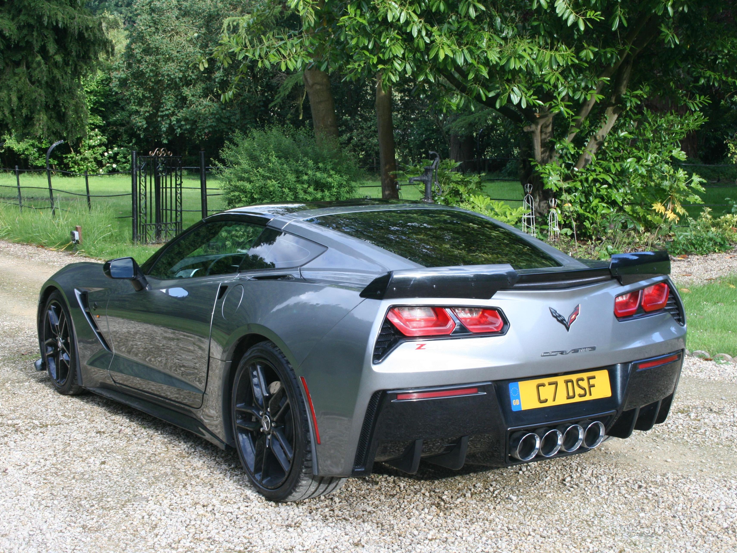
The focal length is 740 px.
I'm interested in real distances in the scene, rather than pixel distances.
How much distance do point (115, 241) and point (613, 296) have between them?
39.6ft

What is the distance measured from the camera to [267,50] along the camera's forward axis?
33.0 feet

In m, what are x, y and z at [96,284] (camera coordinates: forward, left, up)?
(4.70, 1.73, -0.05)

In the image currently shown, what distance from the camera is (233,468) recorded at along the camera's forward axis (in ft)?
12.2

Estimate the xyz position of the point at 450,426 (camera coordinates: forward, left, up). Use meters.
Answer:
(2.79, -0.31, -0.56)

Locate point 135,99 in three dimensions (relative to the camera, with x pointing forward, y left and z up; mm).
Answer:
(42143, 13295, 10110)

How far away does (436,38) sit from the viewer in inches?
342

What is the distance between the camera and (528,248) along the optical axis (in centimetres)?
387

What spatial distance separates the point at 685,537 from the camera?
2962mm

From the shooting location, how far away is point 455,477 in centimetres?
356

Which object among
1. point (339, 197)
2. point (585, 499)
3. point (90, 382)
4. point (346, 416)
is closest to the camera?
point (346, 416)

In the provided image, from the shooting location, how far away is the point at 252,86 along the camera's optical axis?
133 feet

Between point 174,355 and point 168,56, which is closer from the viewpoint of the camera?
point 174,355

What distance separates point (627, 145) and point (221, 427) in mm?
9042

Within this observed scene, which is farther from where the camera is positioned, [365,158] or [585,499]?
[365,158]

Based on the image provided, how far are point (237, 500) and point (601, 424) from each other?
163 cm

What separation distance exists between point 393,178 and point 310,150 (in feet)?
10.5

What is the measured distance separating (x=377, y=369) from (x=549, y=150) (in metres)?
8.97

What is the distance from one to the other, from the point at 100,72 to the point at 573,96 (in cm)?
3819

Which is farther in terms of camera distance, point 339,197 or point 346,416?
point 339,197

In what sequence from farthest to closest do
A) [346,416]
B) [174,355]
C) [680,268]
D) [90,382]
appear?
[680,268] > [90,382] > [174,355] > [346,416]

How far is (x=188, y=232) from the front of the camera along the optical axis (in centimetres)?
436

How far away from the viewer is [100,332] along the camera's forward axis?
4.60 metres
